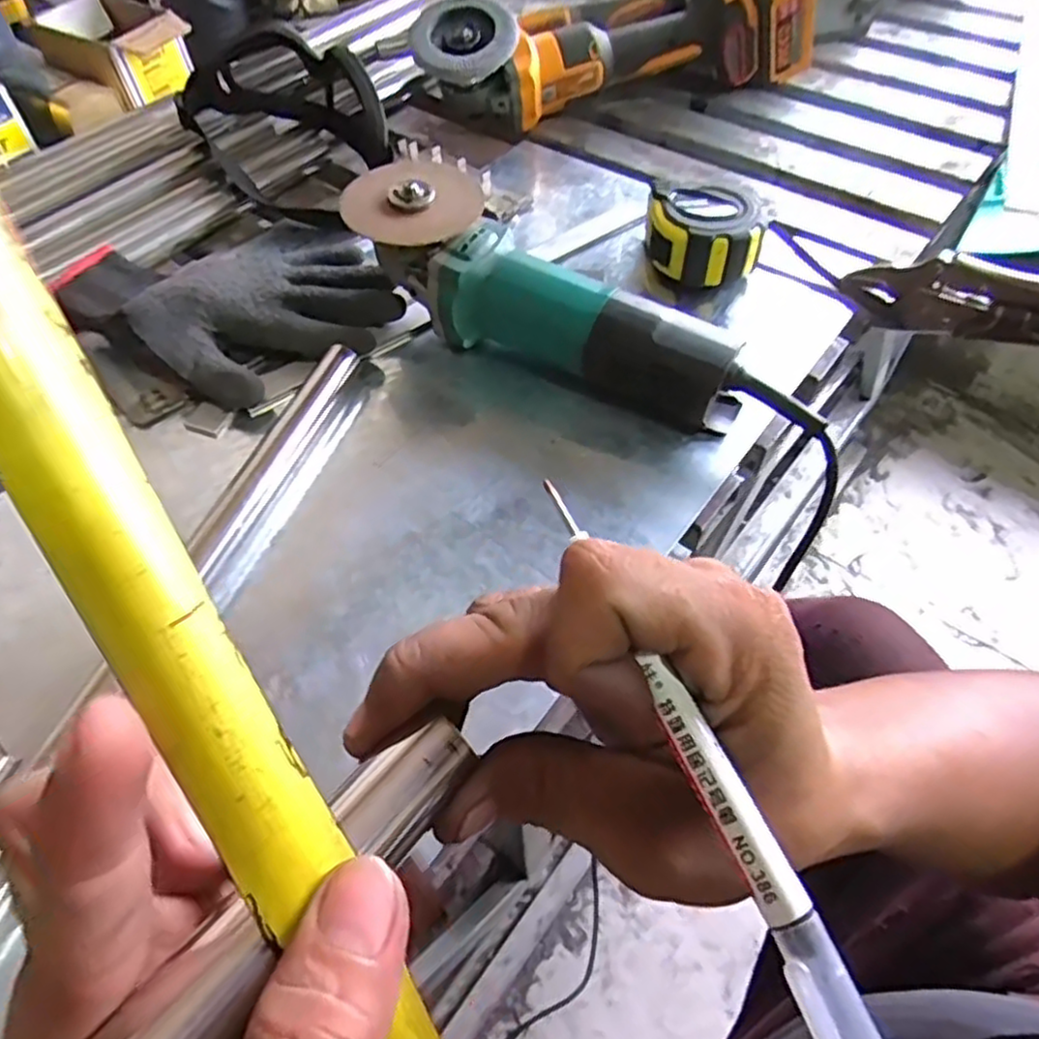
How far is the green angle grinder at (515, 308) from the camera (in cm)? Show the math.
Edges: (346, 186), (726, 427)
True size ~ 29.3 cm
Size in the image = sqrt((726 - 346)**2 + (427 - 186)**2) = 450 px
Focal length ~ 710 px
Depth = focal length * true size / size in the image = 710 * 29.3 / 450 = 46.2 cm
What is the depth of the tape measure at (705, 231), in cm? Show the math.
Edges: (645, 229), (767, 229)
True size ~ 9.0 cm
Size in the image = 767 - 645 = 122 px
Depth = focal length * true size / size in the image = 710 * 9.0 / 122 = 52.4 cm
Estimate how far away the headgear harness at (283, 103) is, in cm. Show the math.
Edges: (207, 62), (343, 226)
True size ~ 17.7 cm
Size in the image = sqrt((343 - 207)**2 + (226 - 62)**2) = 213 px
Depth = focal length * true size / size in the image = 710 * 17.7 / 213 = 59.0 cm
